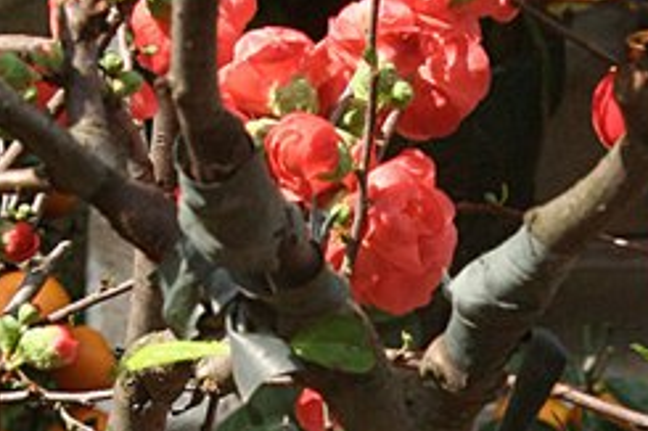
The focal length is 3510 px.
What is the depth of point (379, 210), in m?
1.291
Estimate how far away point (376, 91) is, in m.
1.295
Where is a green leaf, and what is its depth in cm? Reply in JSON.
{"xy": [170, 355], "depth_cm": 121.7}
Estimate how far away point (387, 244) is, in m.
1.294
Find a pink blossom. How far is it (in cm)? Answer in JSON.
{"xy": [419, 62], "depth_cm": 133.4}
